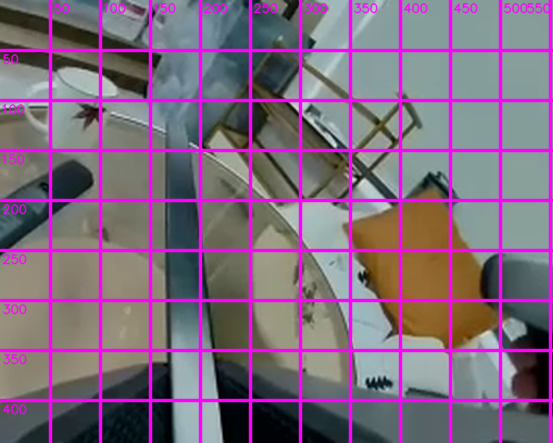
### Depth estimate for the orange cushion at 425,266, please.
Approx. 103.8 cm.

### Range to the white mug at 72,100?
Approx. 26.9 cm.

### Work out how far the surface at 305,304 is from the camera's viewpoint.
Approx. 50.2 cm.

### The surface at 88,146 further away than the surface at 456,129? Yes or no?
No.

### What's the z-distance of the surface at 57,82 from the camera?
Approx. 26.0 cm.

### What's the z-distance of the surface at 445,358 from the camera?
Approx. 88.0 cm.

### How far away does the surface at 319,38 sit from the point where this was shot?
Approx. 154.6 cm.

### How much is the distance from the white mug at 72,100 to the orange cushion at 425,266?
Approx. 108.5 cm.

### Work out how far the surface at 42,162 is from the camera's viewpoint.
Approx. 30.6 cm.

